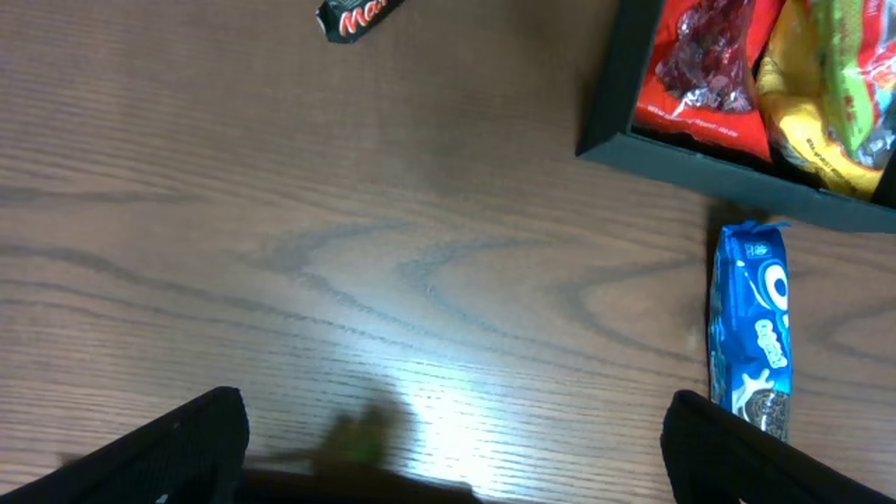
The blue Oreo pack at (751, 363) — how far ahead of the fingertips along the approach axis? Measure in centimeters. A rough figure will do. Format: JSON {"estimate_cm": 16}
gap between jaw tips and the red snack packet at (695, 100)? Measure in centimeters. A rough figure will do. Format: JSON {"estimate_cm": 28}
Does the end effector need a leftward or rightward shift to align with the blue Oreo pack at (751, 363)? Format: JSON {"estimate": "right"}
